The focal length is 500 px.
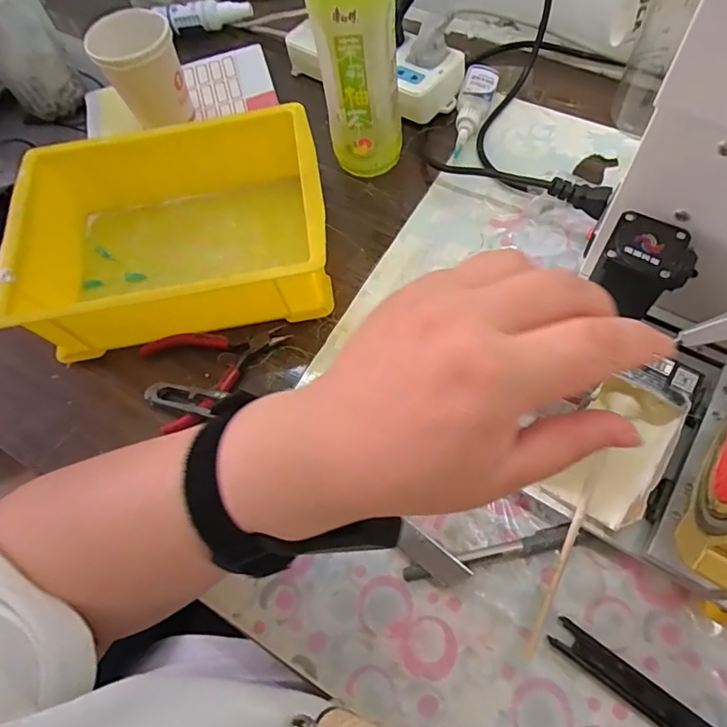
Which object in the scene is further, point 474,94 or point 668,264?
point 474,94

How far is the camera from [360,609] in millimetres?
326

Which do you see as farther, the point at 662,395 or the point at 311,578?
the point at 311,578

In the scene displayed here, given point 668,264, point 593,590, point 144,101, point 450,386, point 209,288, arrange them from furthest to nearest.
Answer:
1. point 144,101
2. point 209,288
3. point 593,590
4. point 668,264
5. point 450,386

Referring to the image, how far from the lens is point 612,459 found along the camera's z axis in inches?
12.48

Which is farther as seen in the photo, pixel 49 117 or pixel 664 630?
pixel 49 117

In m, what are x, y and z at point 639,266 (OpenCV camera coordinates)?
(0.161, -0.057, 0.284)

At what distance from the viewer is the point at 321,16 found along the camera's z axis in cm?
35.2

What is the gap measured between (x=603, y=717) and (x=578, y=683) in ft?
0.065

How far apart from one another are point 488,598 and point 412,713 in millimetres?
80

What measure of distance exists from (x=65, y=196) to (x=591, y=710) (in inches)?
21.96

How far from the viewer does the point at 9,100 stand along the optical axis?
576 millimetres

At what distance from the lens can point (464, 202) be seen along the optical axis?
0.457 m

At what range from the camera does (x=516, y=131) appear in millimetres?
486

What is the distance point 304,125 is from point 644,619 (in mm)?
438

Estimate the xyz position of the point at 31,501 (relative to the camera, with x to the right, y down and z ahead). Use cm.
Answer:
(-16.7, 7.0, 26.2)

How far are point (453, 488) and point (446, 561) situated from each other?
0.565 ft

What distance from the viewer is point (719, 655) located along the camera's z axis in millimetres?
293

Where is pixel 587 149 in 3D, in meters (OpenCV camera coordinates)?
(0.214, -0.204, 0.465)

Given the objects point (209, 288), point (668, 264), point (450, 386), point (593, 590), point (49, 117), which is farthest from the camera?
point (49, 117)

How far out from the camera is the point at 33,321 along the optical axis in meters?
0.361

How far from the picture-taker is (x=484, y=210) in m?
0.449

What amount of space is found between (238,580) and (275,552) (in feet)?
0.481
